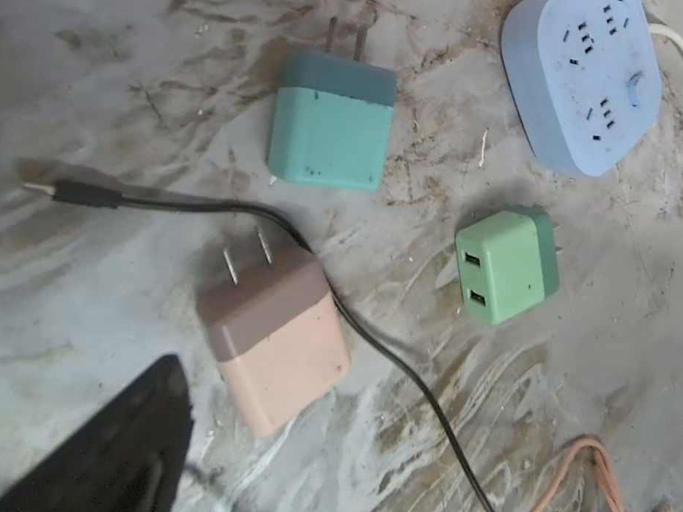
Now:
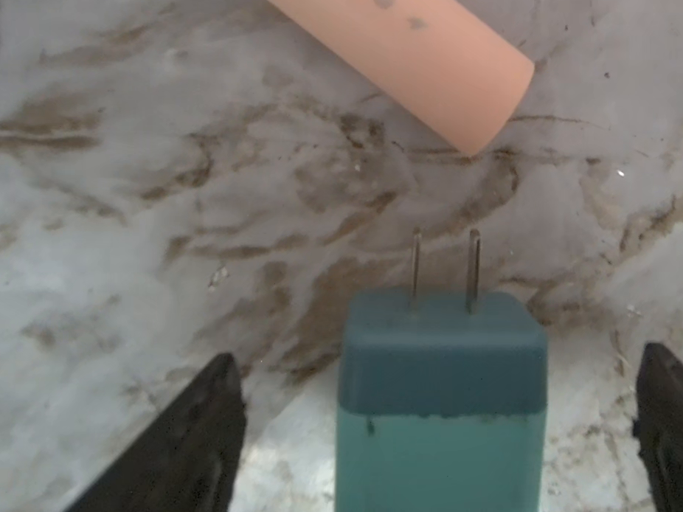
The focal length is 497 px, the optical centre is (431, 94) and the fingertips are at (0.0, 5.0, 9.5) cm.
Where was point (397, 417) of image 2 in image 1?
[329, 94]
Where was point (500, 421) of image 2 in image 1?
[375, 106]
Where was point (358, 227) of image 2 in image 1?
[290, 21]
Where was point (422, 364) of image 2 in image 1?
[341, 74]
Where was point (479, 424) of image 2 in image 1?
[366, 105]
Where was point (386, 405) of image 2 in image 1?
[323, 86]
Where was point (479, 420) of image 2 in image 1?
[366, 103]
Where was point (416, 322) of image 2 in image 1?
[334, 56]
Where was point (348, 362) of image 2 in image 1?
[302, 64]
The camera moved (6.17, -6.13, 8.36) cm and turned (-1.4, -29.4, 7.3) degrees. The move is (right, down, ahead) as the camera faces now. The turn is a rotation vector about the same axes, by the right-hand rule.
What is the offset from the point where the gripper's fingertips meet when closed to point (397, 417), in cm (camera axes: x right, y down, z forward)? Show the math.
Same point in image 1: (329, 94)
Lens distortion: small
Without the rotation = (329, 94) rotated by (1.4, 29.4, -7.3) degrees = (590, 78)
Shift in y = 78 − 417 = -339 px
Pixels from centre = 78 − 94 = -16 px
Depth = (focal length × move down − pixels from centre × move ahead) / shift = (497 × (-6.13) − (-16) × 8.36) / (-339) = (-3046.61 − (-133.76)) / (-339) = -2912.85 / (-339) = 8.6 cm
Right of the camera ≈ -0.6 cm
Down from the camera ≈ 5.2 cm
From the fingertips = (right, down, depth) − fingertips = (-0.6, 5.2, 8.6) − (0.0, 5.0, 9.5) = (-0.6, 0.2, -0.9) cm
Between the fingers? yes
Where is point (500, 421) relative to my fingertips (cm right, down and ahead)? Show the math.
Same point in image 1: (375, 106)
Lens distortion: small
Without the rotation = (375, 106) rotated by (1.4, 29.4, -7.3) degrees = (642, 84)
Shift in y = 84 − 421 = -337 px
Pixels from centre = 84 − 94 = -10 px
Depth = (focal length × move down − pixels from centre × move ahead) / shift = (497 × (-6.13) − (-10) × 8.36) / (-337) = (-3046.61 − (-83.6)) / (-337) = -2963.01 / (-337) = 8.8 cm
Right of the camera ≈ 1.2 cm
Down from the camera ≈ 5.4 cm
From the fingertips = (right, down, depth) − fingertips = (1.2, 5.4, 8.8) − (0.0, 5.0, 9.5) = (1.2, 0.4, -0.7) cm
Between the fingers? yes
